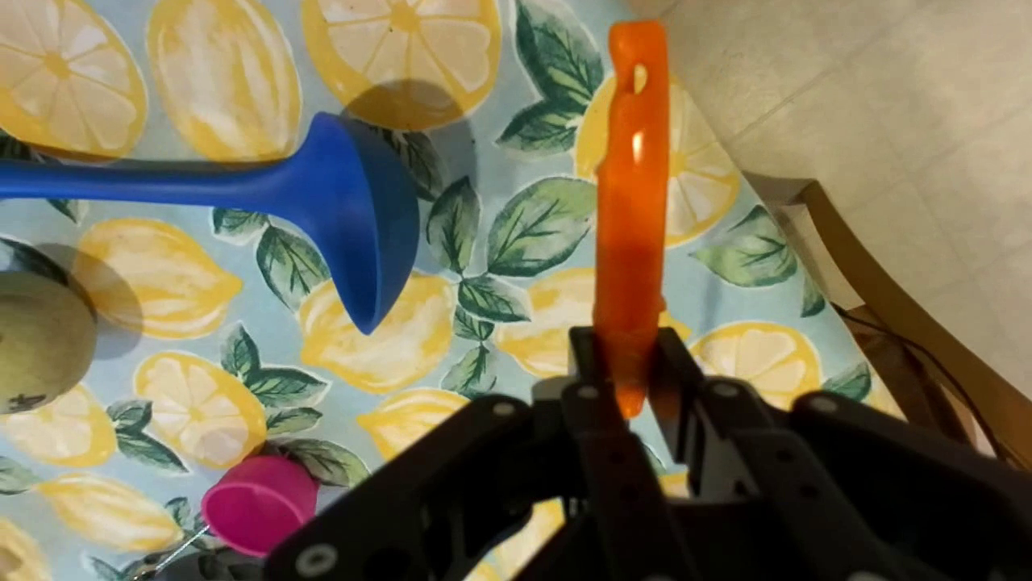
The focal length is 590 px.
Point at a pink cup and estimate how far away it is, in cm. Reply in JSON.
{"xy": [280, 489], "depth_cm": 31.8}
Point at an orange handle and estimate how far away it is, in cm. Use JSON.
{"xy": [632, 172], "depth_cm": 14.2}
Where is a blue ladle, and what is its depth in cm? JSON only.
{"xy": [339, 188], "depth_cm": 24.5}
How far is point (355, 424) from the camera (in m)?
0.33
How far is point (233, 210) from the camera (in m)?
0.27
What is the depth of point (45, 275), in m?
0.30
